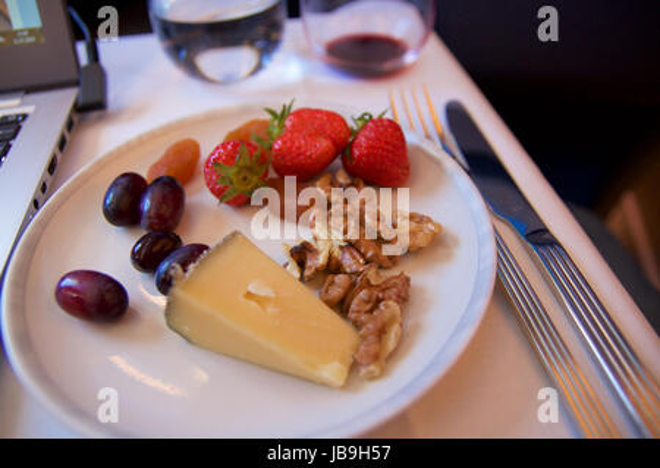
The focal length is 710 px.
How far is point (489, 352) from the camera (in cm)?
24.5
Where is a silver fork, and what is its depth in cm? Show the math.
Pixel: (527, 305)
Edge pixels: (401, 91), (603, 434)
Span in pixels = √((603 − 401)² + (434 − 91)²) = 398 px
Actual span ≈ 13.4 cm
Distance = focal length × actual span ÷ span in pixels = 710 × 13.4 ÷ 398 = 23.9 cm
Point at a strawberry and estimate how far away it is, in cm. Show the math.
Pixel: (305, 140)
Edge pixels: (272, 150), (348, 126)
Span in pixels = √((348 − 272)² + (150 − 126)²) = 80 px
Actual span ≈ 3.4 cm
Distance = focal length × actual span ÷ span in pixels = 710 × 3.4 ÷ 80 = 30.2 cm
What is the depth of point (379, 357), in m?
0.230
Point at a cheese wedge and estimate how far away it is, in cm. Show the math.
Pixel: (260, 314)
Edge pixels: (185, 278), (352, 360)
Span in pixels = √((352 − 185)² + (360 − 278)²) = 186 px
Actual span ≈ 6.2 cm
Distance = focal length × actual span ÷ span in pixels = 710 × 6.2 ÷ 186 = 23.7 cm
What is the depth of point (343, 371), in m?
0.226
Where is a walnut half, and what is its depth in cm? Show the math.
Pixel: (379, 339)
Edge pixels: (365, 377), (392, 301)
Span in pixels = √((392 − 365)² + (377 − 301)²) = 81 px
Actual span ≈ 2.7 cm
Distance = focal length × actual span ÷ span in pixels = 710 × 2.7 ÷ 81 = 23.7 cm
